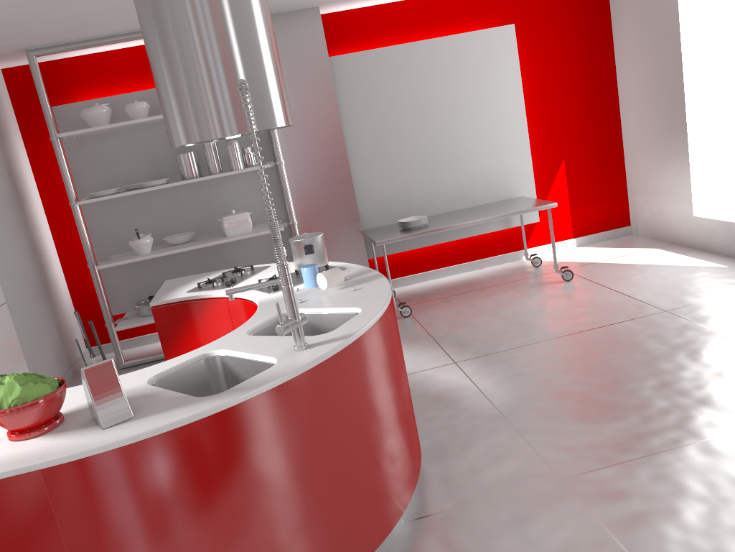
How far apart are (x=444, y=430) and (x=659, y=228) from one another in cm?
388

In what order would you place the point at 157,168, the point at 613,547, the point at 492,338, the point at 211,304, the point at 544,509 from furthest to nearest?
the point at 157,168, the point at 492,338, the point at 211,304, the point at 544,509, the point at 613,547

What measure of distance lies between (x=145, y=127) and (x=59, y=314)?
1746 millimetres

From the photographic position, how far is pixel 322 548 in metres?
2.11

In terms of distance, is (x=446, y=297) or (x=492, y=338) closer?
(x=492, y=338)

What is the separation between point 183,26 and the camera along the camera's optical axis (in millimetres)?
2922

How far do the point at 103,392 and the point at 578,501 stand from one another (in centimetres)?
182

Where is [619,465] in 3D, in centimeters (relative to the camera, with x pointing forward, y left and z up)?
(270, -107, -80)

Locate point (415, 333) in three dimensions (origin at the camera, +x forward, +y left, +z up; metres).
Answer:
(4.83, -0.36, -0.44)

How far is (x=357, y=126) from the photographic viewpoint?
221 inches

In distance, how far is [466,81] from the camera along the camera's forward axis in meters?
5.69

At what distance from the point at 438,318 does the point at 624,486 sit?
2.62 meters

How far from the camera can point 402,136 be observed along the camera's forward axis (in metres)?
5.69

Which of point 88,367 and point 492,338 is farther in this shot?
point 492,338

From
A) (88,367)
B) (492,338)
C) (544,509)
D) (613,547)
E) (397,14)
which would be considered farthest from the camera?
(397,14)

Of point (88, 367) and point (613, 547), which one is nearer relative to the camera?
point (88, 367)

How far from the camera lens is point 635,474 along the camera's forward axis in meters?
2.62

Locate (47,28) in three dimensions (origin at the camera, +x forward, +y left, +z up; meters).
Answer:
(4.28, 2.15, 1.66)

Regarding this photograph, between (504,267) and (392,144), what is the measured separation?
1662 millimetres

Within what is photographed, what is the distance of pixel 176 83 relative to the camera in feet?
9.88

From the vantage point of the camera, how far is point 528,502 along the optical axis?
2.58 m

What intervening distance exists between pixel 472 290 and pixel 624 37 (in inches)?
110

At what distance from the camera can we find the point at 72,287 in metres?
5.77
